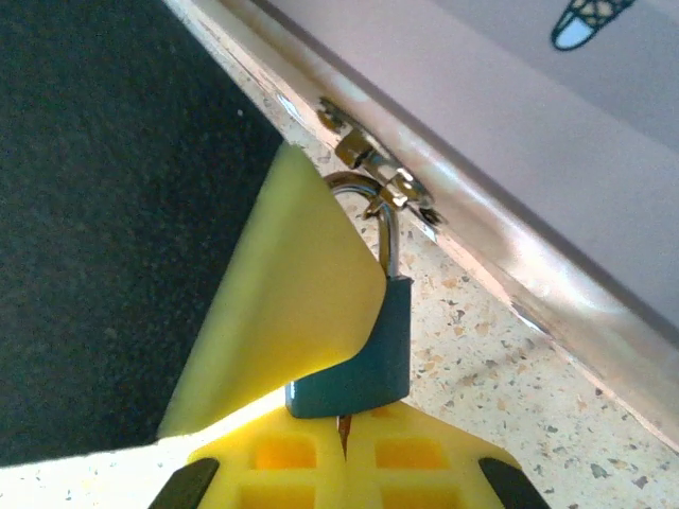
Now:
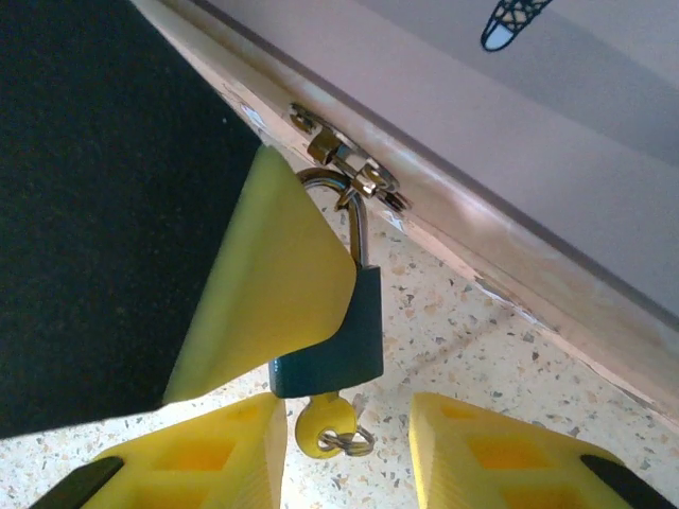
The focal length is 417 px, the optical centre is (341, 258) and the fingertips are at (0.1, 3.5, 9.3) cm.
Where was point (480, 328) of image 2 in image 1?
[537, 354]
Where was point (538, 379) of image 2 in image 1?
[601, 417]
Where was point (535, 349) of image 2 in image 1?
[598, 383]
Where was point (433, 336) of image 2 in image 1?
[483, 358]
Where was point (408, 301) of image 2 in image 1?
[458, 317]
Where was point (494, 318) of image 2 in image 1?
[553, 345]
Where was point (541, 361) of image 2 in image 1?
[606, 397]
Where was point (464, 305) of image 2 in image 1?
[520, 328]
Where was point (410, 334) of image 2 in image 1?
[457, 353]
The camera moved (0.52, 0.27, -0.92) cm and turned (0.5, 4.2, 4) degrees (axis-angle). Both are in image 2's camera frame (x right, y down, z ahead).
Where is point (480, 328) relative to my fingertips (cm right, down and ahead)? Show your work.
Match in image 1: (537, 354)
Lens distortion: small
Corrected for the turn = (537, 354) rotated by (-0.5, -4.2, -4) degrees = (507, 342)
Disparity in x = 507 - 480 = 27 px
Pixels from centre = 507 - 341 = 166 px
Depth = (focal length * move right - pixels from centre * move ahead) / disparity = (417 * 0.52 - 166 * (-0.92)) / 27 = (216.84 - (-152.72)) / 27 = 369.56 / 27 = 13.7 cm
Right of the camera = (x - centre x) * depth / focal length = (480 - 341) * 13.7 / 417 = 4.6 cm
Down from the camera = (y - centre y) * depth / focal length = (328 - 258) * 13.7 / 417 = 2.3 cm
From the fingertips = (right, down, depth) - fingertips = (4.6, 2.3, 13.7) - (0.1, 3.5, 9.3) = (4.5, -1.2, 4.4) cm
Would the fingertips close on that exact spot? no
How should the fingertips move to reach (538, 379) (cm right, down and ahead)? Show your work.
Match in image 1: (601, 417)
Lens distortion: small
Corrected for the turn = (601, 417) rotated by (-0.5, -4.2, -4) degrees = (571, 398)
Disparity in x = 571 - 538 = 33 px
Pixels from centre = 571 - 341 = 230 px
Depth = (focal length * move right - pixels from centre * move ahead) / disparity = (417 * 0.52 - 230 * (-0.92)) / 33 = (216.84 - (-211.6)) / 33 = 428.44 / 33 = 13.0 cm
Right of the camera = (x - centre x) * depth / focal length = (538 - 341) * 13.0 / 417 = 6.1 cm
Down from the camera = (y - centre y) * depth / focal length = (379 - 258) * 13.0 / 417 = 3.8 cm
From the fingertips = (right, down, depth) - fingertips = (6.1, 3.8, 13.0) - (0.1, 3.5, 9.3) = (6.0, 0.3, 3.7) cm
Would the fingertips close on that exact spot? no
